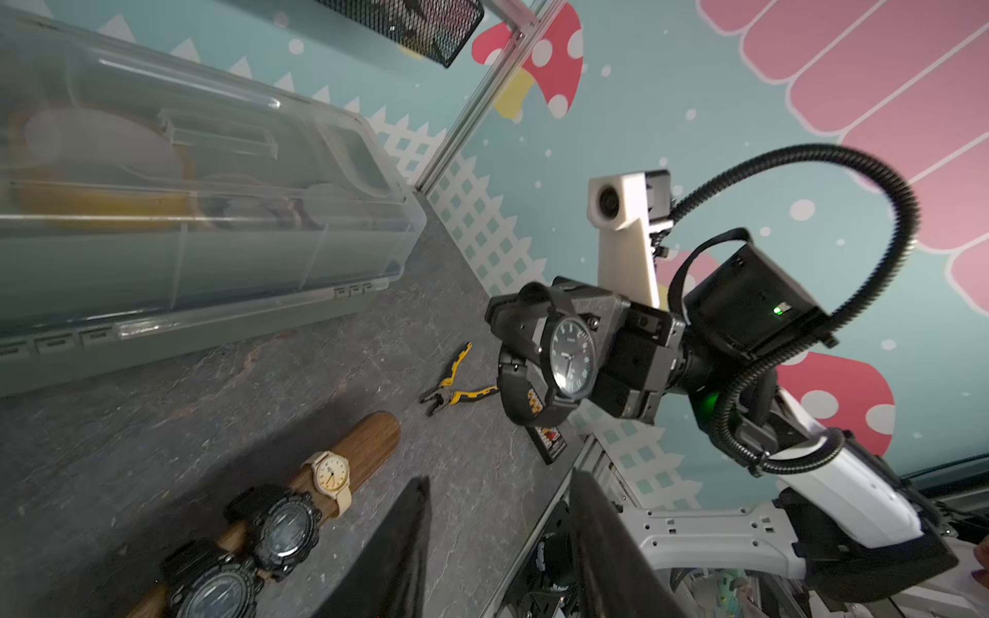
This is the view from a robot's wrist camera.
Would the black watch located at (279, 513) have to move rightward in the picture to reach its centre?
Yes.
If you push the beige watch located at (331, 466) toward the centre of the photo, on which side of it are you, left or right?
Left.
